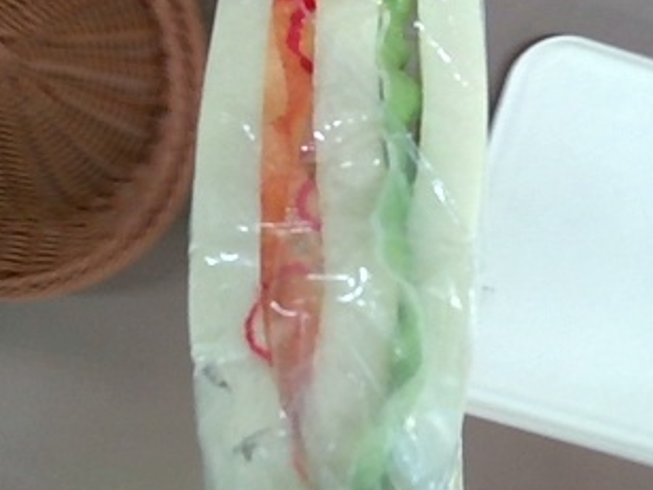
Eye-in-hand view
Who's closer to the camera, the spot at pixel (219, 126) or the spot at pixel (90, 204)?
Answer:
the spot at pixel (219, 126)
Of the spot at pixel (558, 338) and the spot at pixel (365, 79), is the latter farther from the camera? Answer yes or no.
Answer:
no
Camera-wise, the spot at pixel (136, 329) or the spot at pixel (450, 374), which is closer?
Answer:
the spot at pixel (450, 374)
How far does the spot at pixel (185, 365) lie from the point of view of this shot?
Answer:
606 mm
